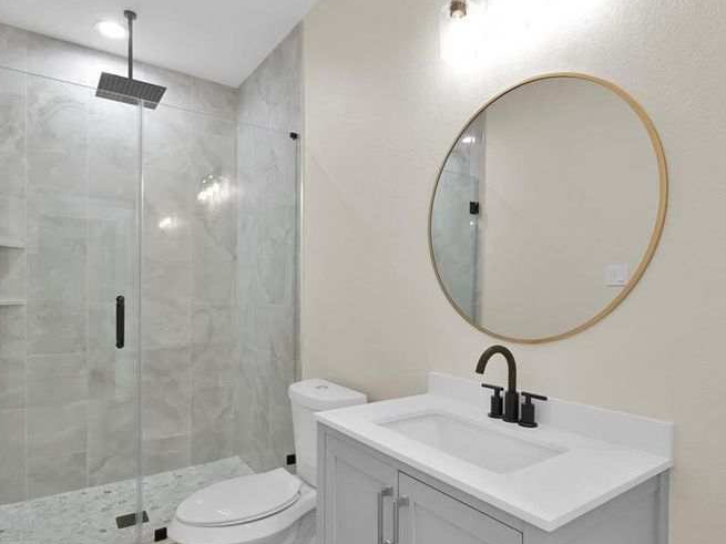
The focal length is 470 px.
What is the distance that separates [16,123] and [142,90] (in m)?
0.58

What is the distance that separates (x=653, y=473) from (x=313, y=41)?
2304 mm

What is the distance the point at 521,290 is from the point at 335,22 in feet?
5.24

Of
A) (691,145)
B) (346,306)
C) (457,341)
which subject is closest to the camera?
(691,145)

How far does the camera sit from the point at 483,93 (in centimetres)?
148

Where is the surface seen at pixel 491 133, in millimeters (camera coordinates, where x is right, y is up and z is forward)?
(394, 421, 1444)

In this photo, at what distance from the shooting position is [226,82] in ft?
10.6

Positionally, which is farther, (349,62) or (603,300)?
(349,62)

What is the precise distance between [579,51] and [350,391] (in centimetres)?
141

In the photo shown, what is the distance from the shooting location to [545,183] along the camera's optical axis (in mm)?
1304

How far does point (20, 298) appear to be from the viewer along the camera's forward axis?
2129 mm

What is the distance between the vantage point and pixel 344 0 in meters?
2.15

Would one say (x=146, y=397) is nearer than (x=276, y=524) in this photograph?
No

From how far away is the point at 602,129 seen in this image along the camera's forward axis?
3.88ft

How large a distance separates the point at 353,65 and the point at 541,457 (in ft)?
5.66

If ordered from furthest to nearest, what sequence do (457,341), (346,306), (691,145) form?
(346,306) > (457,341) > (691,145)

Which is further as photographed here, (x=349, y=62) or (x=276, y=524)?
(x=349, y=62)

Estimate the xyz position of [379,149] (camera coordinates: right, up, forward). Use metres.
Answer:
(0.07, 0.49, 1.91)

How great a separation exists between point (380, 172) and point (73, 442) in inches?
77.0

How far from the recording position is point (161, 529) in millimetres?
2083

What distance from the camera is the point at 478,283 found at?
1463mm

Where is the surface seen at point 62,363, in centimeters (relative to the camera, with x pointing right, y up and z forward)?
(-143, -44, 222)

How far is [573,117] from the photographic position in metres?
1.24
